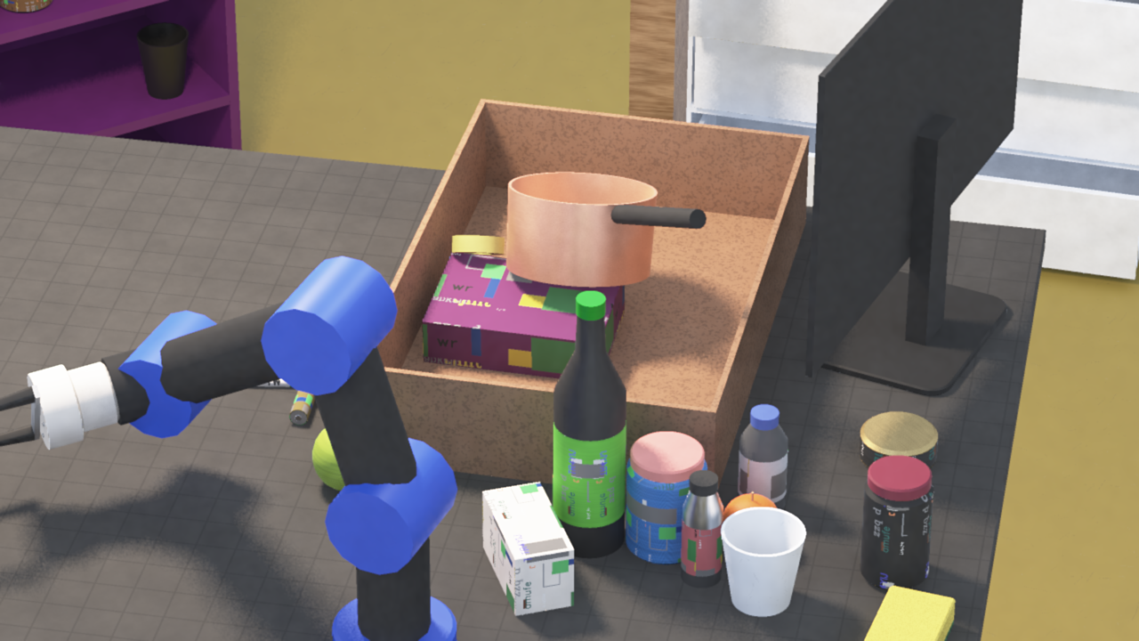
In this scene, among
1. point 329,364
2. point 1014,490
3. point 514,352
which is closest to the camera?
point 329,364

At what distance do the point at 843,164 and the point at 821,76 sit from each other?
0.486 ft

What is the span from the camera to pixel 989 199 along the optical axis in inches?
248.15

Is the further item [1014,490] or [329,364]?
[1014,490]

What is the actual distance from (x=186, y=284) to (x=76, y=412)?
0.499 meters

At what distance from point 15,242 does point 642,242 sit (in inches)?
30.63

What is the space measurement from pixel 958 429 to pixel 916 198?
263 millimetres

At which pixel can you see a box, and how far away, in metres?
(507,319), 4.529 metres

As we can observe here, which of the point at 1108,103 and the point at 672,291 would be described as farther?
the point at 1108,103

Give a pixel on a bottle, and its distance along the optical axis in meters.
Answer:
(590, 439), 4.165 meters

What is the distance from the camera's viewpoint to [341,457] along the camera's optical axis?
12.993 ft

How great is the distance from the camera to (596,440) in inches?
164.02

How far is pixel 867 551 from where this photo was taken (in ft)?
13.743

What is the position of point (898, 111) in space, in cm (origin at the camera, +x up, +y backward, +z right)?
(22.7, -436.6, 35.7)

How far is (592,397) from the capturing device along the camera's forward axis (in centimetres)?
414.4

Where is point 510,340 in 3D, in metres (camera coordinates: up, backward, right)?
(-0.023, -4.514, -0.067)

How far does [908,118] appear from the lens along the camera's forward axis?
4.406 meters

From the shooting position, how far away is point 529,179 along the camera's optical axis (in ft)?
15.180

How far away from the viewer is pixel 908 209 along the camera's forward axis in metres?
4.485
